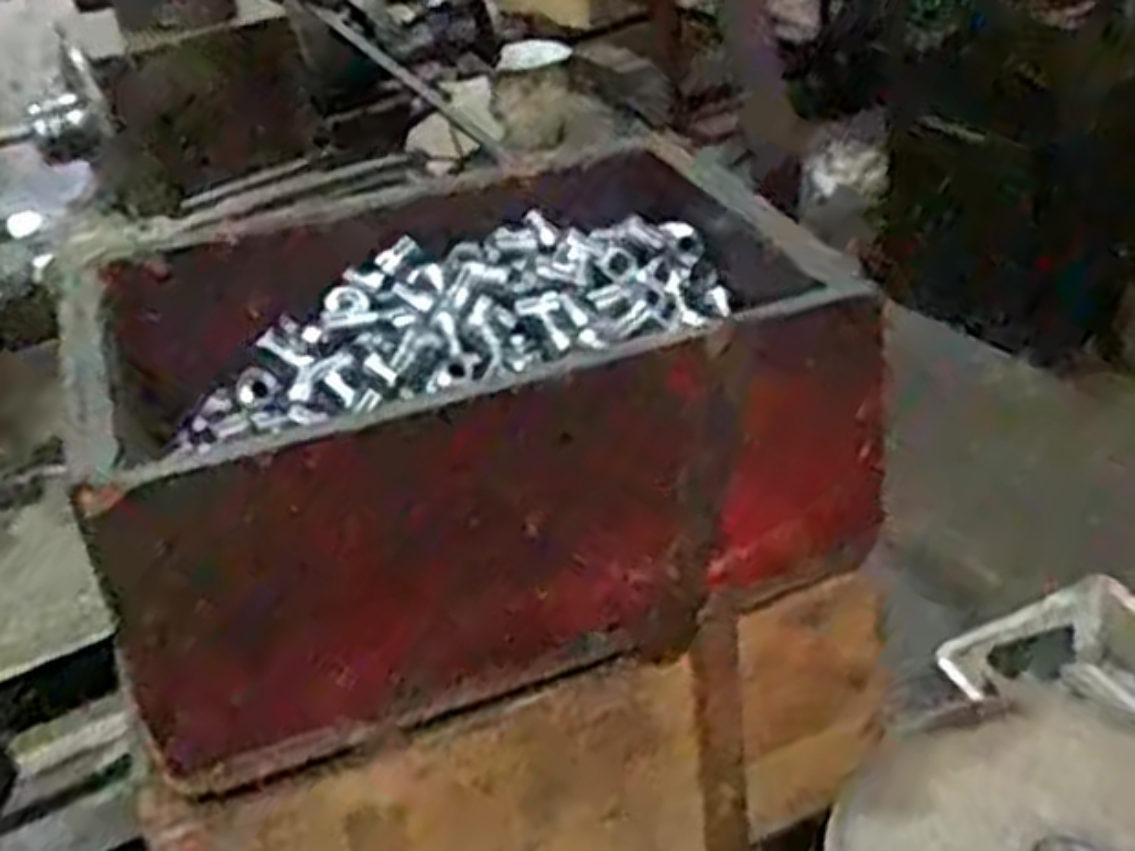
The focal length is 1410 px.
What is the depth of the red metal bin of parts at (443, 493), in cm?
72.2
